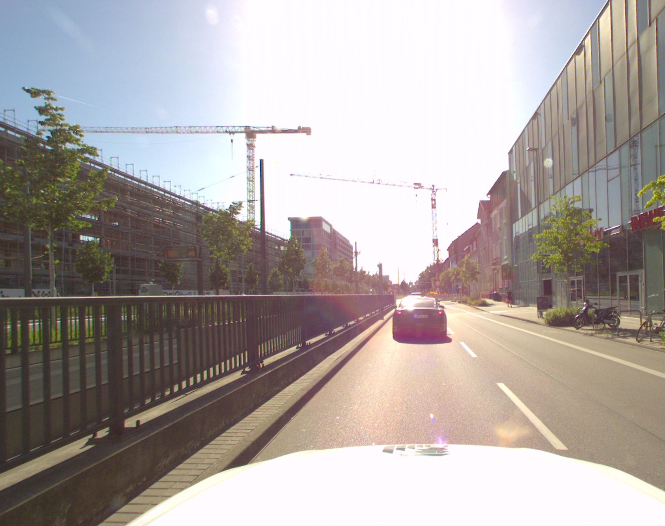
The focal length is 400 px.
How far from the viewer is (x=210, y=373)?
14.9 ft

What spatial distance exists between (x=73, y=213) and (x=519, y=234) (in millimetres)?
38800

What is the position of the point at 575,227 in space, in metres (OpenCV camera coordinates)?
(11.91, -1.76, 18.03)

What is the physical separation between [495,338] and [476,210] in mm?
57747

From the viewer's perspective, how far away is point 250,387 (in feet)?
16.4

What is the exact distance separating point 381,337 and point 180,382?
10.5m

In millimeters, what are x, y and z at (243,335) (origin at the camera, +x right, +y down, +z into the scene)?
(-1077, 908, 5326)

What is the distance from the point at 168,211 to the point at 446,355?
262 feet

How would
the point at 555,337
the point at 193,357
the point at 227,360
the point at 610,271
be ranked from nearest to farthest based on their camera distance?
the point at 193,357
the point at 227,360
the point at 555,337
the point at 610,271

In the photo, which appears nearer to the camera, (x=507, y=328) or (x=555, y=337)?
(x=555, y=337)

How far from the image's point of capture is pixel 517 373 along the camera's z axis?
273 inches

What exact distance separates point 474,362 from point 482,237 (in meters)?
58.7

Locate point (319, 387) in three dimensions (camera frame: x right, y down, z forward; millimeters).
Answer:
(-174, 1951, 6420)

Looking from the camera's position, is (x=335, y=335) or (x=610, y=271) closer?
(x=335, y=335)

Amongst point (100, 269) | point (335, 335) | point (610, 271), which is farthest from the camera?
point (100, 269)

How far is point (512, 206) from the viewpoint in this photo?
43565 millimetres

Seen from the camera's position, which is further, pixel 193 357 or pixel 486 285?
pixel 486 285

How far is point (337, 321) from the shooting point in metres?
11.3

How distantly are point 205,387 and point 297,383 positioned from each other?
6.39ft

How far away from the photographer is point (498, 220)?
50.2 m

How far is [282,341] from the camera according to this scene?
6773 millimetres

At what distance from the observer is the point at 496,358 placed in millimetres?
8732

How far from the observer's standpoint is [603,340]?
37.6 feet
